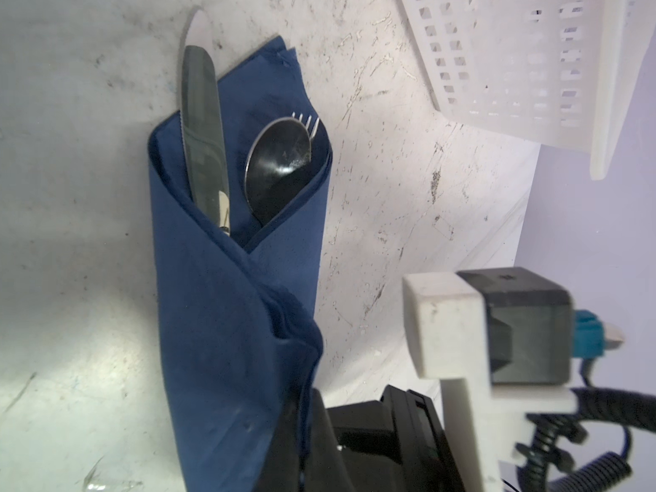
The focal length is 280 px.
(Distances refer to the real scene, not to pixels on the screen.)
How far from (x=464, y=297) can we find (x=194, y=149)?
10.9 cm

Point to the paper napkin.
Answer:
[231,323]

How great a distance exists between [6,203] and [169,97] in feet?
0.199

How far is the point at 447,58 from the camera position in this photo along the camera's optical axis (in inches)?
7.37

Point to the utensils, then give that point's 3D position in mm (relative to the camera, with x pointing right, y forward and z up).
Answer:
(279,156), at (-23, 132, 39)

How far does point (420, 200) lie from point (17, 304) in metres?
0.253

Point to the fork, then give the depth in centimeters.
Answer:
(309,121), 14.5 centimeters

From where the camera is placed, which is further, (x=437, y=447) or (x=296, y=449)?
(x=437, y=447)

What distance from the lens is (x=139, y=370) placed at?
0.115 meters

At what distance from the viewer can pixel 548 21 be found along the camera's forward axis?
5.33 inches

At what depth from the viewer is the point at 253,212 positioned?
0.133m

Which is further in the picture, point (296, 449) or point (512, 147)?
point (512, 147)

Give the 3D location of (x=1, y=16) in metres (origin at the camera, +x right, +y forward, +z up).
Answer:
(-0.090, 0.071, 0.059)

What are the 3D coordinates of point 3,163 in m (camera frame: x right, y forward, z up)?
(-0.096, 0.076, 0.023)

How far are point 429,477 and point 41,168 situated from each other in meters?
0.173

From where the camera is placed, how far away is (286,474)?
62mm

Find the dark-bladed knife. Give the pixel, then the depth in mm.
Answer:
(200, 108), 109 mm

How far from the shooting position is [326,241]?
180 millimetres

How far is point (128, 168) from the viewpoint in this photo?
9.9 cm

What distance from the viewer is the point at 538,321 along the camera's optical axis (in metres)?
0.090

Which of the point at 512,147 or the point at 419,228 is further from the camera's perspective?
the point at 512,147
